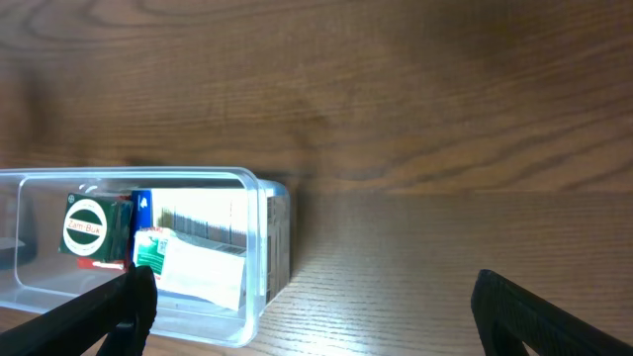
How far is the dark green Zam-Buk ointment box located at (95, 233) displaced sideways from the gripper fingers? Left 219 mm.
how far forward must the claw go to be level with the dark green Zam-Buk ointment box located at (95, 233) Approx. 191 mm.
